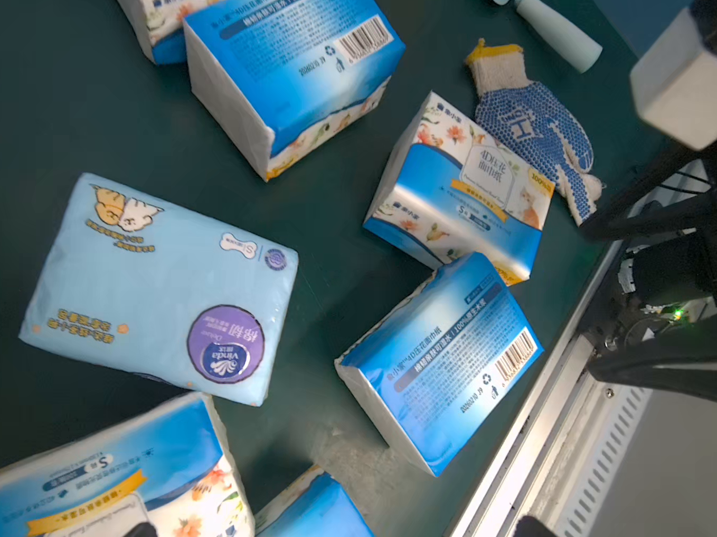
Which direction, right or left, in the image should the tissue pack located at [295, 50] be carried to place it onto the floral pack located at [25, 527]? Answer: left
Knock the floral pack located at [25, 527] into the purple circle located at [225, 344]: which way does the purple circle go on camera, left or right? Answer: right
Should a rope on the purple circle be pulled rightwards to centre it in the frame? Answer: yes
